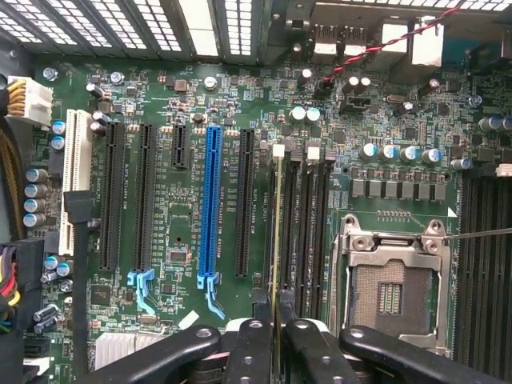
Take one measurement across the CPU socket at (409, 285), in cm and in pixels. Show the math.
True size ≈ 6.7 cm
Edges: (346, 285), (448, 286)
Size in pixels = √((448 - 346)² + (286 - 285)²) = 102 px
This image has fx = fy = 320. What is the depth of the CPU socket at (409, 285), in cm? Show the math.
Depth = focal length × true size / size in pixels = 320 × 6.7 / 102 = 21.0 cm
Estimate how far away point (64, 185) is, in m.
0.181
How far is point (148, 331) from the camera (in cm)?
19.7
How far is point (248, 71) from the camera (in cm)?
19.9
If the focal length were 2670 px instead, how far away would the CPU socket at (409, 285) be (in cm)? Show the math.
Depth = focal length × true size / size in pixels = 2670 × 6.7 / 102 = 175.4 cm
